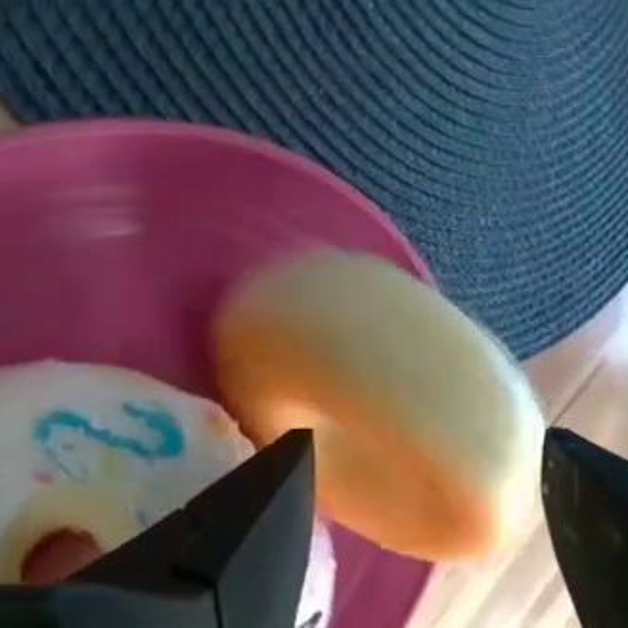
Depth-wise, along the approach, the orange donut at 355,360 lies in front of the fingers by 0.02 metres.
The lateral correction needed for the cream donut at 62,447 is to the left.
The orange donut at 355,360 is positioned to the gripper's left.
